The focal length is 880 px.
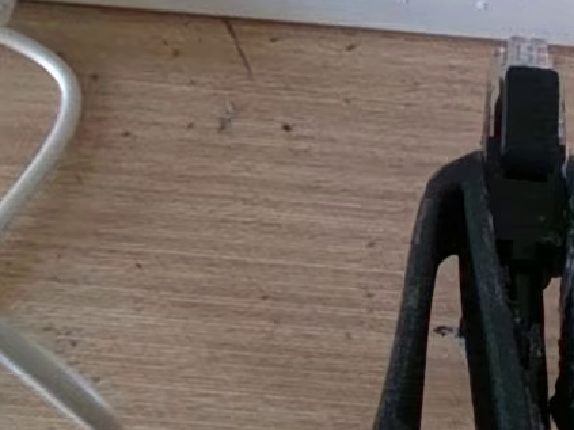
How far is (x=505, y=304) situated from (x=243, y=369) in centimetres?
5.6

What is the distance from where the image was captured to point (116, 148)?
0.532 feet

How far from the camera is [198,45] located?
17.0cm

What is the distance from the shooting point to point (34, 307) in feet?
0.495

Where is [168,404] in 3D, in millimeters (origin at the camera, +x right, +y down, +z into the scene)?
(-18, 29, 142)

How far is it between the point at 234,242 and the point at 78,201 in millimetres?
28

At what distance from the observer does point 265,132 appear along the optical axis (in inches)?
6.30

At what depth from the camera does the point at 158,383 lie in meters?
0.143

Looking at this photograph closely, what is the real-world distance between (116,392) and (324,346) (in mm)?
33

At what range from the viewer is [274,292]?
0.147 metres

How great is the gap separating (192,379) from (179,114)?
0.048m

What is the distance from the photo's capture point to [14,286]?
0.501 feet

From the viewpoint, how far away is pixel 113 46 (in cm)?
17.2

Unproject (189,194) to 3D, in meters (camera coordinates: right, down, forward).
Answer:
(-0.016, -0.003, 0.157)

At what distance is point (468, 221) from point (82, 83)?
8.7 cm

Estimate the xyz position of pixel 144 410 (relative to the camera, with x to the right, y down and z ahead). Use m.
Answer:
(-0.021, 0.030, 0.142)

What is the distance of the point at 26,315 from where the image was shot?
0.150 meters
